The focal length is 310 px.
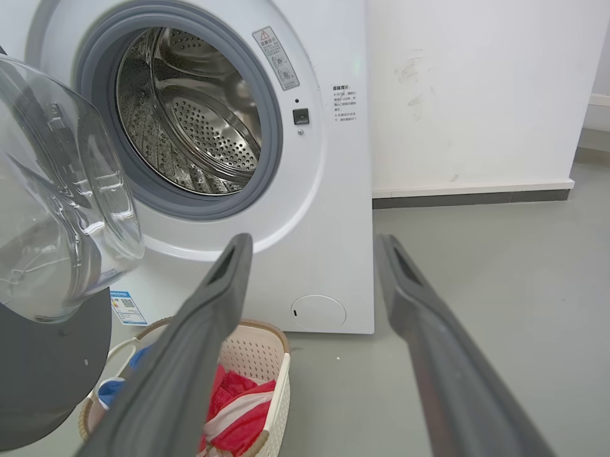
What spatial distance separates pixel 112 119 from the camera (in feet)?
1.818

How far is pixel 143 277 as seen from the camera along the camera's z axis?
670mm

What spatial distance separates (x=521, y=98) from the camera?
895 millimetres

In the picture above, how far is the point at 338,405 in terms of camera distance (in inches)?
22.96

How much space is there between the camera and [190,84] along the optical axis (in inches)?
32.45

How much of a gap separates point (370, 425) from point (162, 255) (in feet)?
1.637

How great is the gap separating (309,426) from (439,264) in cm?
54.0

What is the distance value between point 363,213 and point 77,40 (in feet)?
1.651

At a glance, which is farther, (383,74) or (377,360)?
(383,74)

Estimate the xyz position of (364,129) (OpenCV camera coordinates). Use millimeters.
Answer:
(82, -138, 433)

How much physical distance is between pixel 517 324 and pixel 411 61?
2.436 ft

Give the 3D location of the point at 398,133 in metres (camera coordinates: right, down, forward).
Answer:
(0.302, -0.308, 1.008)

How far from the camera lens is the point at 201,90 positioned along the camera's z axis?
82.7 cm

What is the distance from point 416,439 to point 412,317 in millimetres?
565

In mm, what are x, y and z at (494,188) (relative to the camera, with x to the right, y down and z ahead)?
(638, -136, 1043)

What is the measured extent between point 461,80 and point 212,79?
703mm

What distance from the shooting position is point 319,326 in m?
0.674

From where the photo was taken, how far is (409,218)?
1087mm

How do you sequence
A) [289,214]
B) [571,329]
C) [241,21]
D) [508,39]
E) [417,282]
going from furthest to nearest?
[508,39]
[571,329]
[289,214]
[241,21]
[417,282]

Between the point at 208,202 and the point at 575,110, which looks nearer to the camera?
the point at 208,202

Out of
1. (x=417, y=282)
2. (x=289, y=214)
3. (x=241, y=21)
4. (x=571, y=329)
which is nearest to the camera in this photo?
(x=417, y=282)

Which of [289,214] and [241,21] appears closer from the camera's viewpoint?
[241,21]

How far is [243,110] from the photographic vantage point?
84.0 cm
